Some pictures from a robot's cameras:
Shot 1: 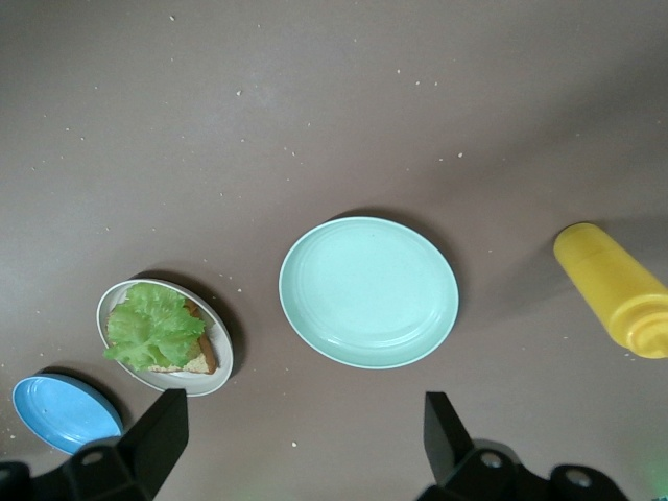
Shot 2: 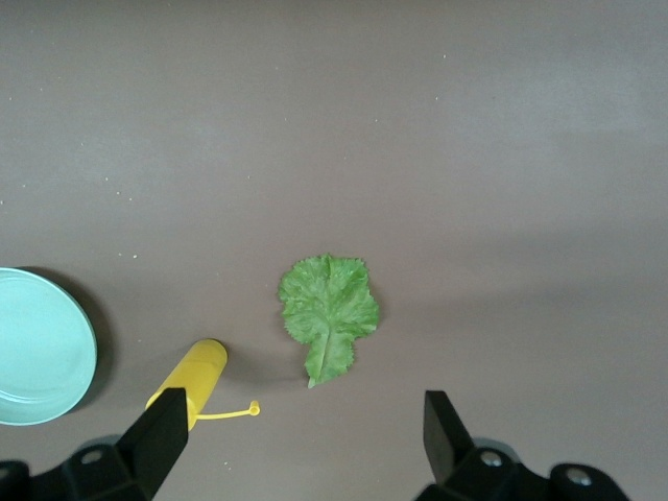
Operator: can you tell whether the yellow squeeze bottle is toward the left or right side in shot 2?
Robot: Left
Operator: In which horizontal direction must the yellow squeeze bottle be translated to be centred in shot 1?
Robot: Left
